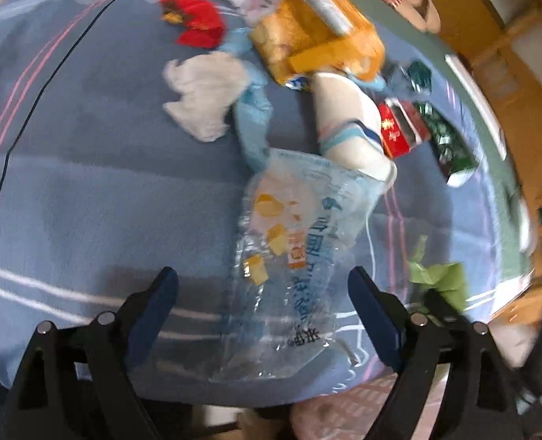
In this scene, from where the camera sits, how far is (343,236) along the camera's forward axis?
0.426 feet

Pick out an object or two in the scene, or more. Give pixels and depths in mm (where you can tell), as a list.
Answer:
- blue blanket (74, 187): 106 mm
- clear plastic wrapper (291, 250)

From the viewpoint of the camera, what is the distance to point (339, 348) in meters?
0.150

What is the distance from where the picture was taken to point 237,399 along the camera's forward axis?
0.118 meters

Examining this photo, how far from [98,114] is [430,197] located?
333 millimetres

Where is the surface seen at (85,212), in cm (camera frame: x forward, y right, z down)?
(10.6, -10.3, -0.2)

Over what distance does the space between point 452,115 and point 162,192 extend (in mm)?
563

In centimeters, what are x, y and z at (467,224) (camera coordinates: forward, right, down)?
(28.5, 30.7, 1.3)

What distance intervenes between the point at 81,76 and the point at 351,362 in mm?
299

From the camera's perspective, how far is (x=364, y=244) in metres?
0.179

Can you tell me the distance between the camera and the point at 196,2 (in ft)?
0.426

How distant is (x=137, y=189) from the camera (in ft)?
0.401

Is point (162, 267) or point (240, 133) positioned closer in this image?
point (162, 267)

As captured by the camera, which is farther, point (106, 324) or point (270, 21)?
point (270, 21)

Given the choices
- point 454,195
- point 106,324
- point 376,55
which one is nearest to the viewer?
point 106,324

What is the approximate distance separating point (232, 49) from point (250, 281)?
17.2 centimetres

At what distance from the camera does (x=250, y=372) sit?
0.406 ft

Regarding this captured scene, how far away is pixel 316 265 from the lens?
13.3cm
